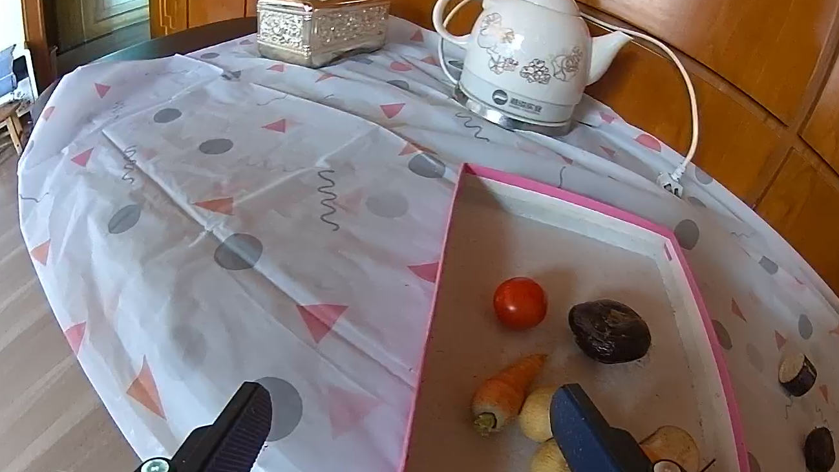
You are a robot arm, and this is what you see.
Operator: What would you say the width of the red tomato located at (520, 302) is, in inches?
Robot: Approximately 1.2 in
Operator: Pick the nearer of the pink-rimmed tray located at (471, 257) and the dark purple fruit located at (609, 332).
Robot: The dark purple fruit
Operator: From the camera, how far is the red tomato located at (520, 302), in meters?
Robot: Approximately 0.201 m
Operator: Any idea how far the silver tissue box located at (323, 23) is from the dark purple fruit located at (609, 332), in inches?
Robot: Approximately 18.6 in
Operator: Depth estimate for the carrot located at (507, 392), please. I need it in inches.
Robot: Approximately 6.5 in
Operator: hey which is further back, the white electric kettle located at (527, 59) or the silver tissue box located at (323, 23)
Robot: The silver tissue box
